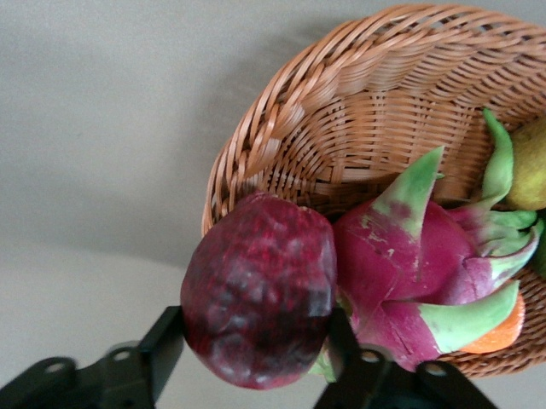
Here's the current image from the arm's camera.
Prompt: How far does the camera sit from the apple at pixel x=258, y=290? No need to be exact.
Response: The camera is 13 cm from the apple at pixel x=258, y=290.

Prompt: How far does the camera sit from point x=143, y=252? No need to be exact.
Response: The camera is 24 cm from point x=143, y=252.

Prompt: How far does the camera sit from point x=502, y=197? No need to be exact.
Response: The camera is 21 cm from point x=502, y=197.

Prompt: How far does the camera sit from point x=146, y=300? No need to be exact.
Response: The camera is 25 cm from point x=146, y=300.

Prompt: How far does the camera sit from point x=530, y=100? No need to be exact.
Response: The camera is 21 cm from point x=530, y=100.

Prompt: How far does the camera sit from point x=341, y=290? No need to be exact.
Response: The camera is 17 cm from point x=341, y=290.

